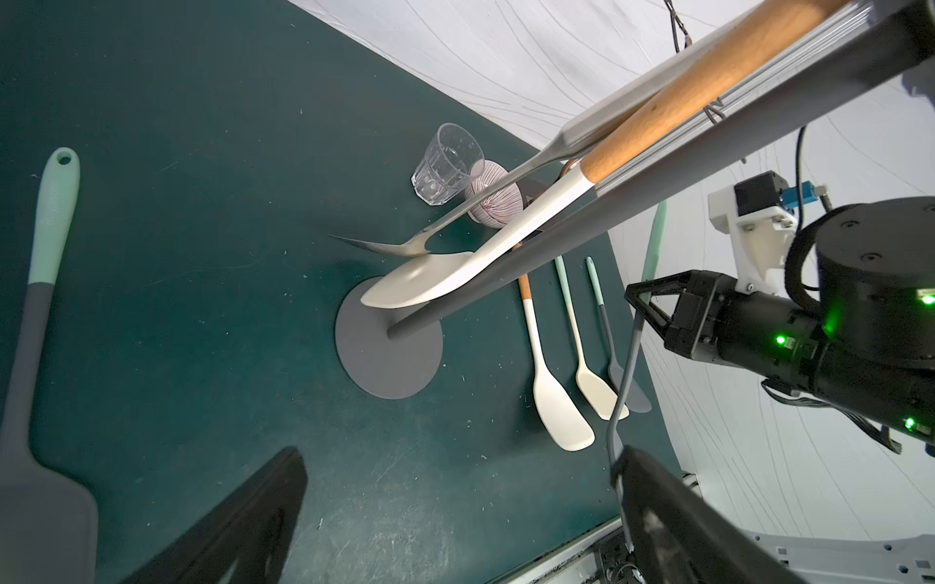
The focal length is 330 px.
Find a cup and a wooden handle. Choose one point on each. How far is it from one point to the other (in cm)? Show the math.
Cup: pixel (449, 167), depth ≈ 44.2 cm
Wooden handle: pixel (780, 21), depth ≈ 11.4 cm
Offset across the image ≈ 14.2 cm
Depth offset = 44.2 - 11.4 = 32.8 cm
Straight-line distance = √(offset across the image² + depth offset²) = √(14.2² + 32.8²) = 35.7 cm
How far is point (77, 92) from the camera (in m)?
0.287
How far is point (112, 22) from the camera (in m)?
0.322
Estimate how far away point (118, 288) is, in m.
0.261
